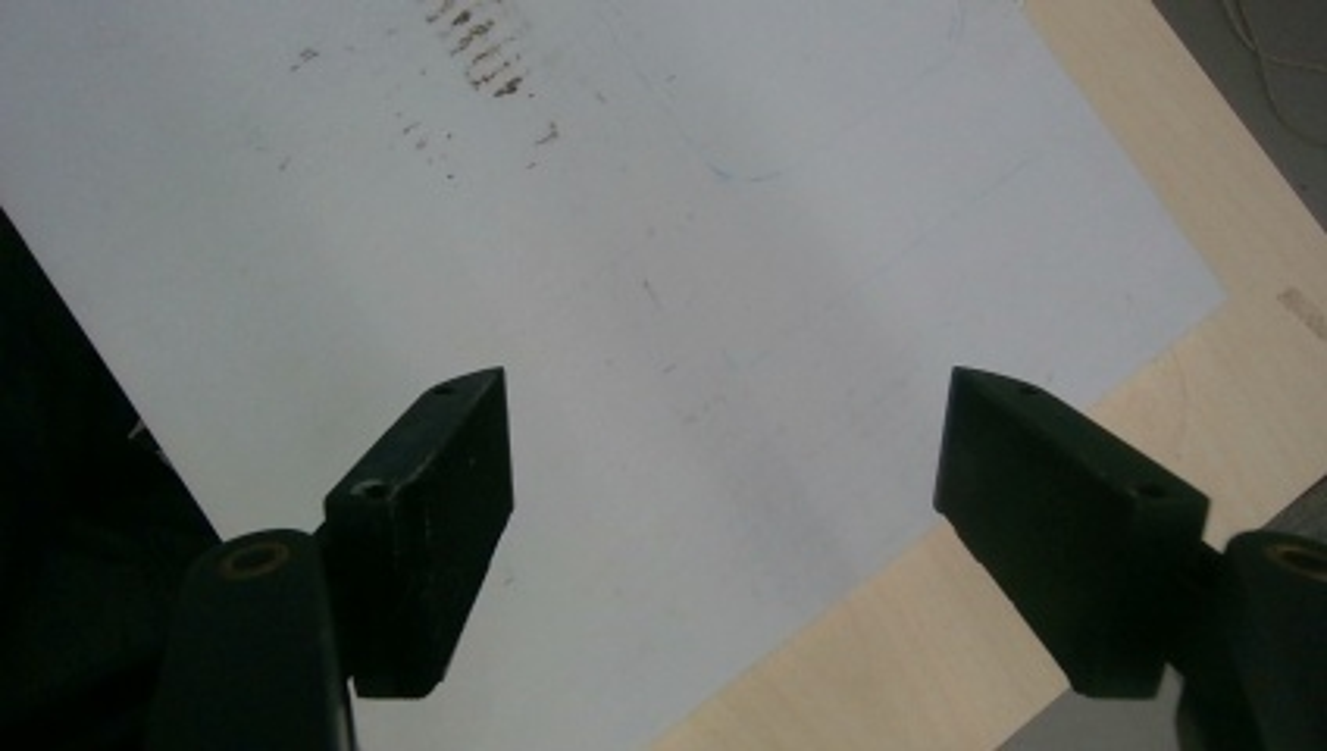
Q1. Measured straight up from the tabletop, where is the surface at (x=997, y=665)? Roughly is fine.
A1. 0 centimetres

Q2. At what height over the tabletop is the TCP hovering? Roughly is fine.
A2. 24 centimetres

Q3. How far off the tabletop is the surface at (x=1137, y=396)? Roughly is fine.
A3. 0 centimetres

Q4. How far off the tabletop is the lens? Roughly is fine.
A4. 36 centimetres

